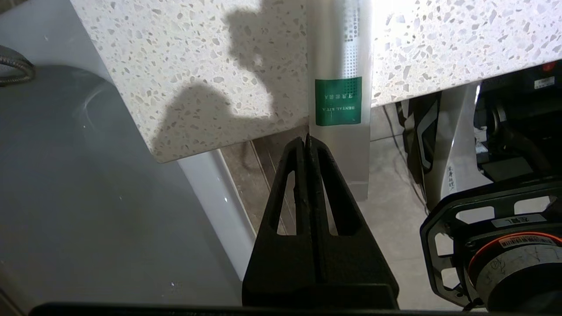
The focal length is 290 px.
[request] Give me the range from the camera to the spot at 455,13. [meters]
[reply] 0.152 m
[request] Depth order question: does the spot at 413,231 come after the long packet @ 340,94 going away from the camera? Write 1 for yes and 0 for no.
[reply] 1
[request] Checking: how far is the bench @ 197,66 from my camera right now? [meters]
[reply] 0.186 m
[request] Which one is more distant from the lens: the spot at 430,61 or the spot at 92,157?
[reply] The spot at 92,157
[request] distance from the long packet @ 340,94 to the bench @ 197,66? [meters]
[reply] 0.094 m
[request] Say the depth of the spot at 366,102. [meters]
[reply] 0.172 m
